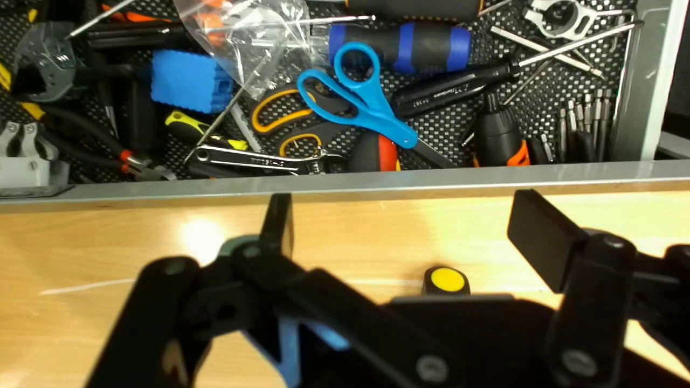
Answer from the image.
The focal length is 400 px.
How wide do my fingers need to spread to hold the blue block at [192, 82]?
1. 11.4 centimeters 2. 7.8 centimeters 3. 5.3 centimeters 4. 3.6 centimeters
3.
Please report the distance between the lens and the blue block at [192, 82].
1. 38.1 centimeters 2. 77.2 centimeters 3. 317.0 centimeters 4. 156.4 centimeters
1.
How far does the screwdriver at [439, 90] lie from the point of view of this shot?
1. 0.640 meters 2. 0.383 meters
2.
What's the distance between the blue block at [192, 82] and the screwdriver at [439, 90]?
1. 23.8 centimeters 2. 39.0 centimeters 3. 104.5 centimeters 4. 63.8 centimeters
1.
